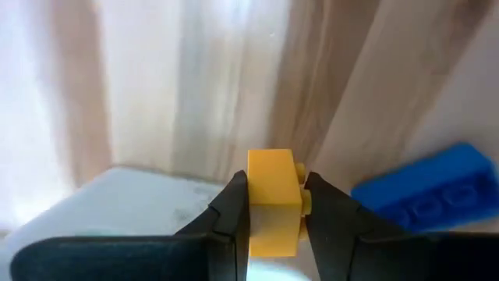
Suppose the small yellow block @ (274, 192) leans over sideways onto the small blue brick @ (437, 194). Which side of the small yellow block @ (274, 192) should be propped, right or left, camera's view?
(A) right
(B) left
(A) right

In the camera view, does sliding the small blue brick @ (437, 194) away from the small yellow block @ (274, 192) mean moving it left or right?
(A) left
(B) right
(B) right

